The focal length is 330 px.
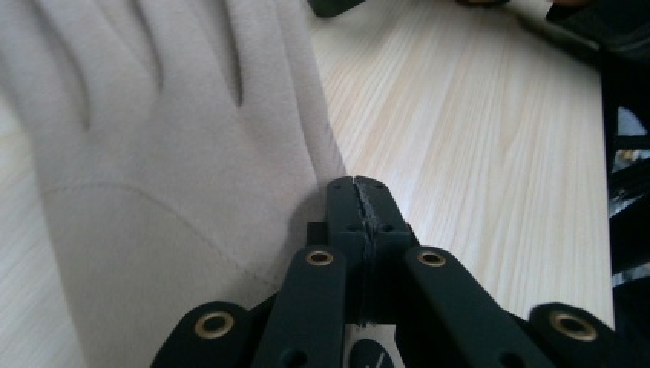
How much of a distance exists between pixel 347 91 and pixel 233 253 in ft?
0.320

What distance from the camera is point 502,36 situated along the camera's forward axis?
0.222 m

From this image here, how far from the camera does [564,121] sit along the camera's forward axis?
203mm

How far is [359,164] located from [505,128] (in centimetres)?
9.7

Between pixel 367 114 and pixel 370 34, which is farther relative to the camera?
pixel 370 34

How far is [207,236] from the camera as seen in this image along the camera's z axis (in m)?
0.091

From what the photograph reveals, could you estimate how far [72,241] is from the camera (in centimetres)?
9.8

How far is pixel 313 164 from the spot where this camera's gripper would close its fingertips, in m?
0.022

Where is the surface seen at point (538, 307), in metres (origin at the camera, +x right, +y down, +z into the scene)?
(0.038, 0.022, 0.059)

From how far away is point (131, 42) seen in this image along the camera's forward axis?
0.118 metres

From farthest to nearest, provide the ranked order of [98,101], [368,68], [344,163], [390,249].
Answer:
[368,68], [344,163], [98,101], [390,249]

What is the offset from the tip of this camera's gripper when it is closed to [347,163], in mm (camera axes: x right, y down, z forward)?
(-1, -16, 23)

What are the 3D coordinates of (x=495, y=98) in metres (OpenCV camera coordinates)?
(0.099, -0.049, 0.191)

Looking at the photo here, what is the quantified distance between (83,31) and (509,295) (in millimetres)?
200

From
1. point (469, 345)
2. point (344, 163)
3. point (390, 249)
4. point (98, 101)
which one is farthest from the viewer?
point (344, 163)

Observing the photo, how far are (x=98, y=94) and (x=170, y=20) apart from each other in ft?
0.147

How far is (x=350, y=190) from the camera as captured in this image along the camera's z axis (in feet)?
0.330

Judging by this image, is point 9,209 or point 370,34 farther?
point 370,34

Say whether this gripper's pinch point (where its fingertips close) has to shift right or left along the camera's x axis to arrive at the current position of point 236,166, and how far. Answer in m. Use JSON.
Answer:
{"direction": "left", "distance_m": 0.037}

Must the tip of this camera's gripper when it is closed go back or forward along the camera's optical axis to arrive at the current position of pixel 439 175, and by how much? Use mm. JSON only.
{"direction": "forward", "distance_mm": 40}

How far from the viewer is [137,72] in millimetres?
112

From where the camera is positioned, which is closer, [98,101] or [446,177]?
[98,101]

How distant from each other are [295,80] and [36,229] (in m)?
0.104

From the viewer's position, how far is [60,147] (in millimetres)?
108

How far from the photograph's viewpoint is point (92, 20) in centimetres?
12.4

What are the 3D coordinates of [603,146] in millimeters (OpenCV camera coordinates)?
(173, -24, 205)

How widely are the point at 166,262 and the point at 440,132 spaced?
0.135m
